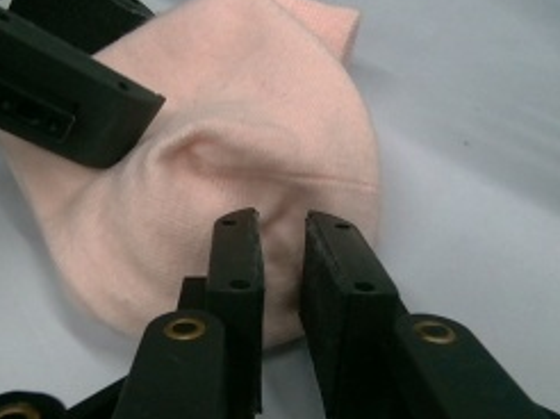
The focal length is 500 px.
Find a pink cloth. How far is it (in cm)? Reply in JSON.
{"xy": [260, 140], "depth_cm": 9.4}
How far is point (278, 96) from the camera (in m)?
0.103
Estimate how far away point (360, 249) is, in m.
0.080
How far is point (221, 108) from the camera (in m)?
0.103
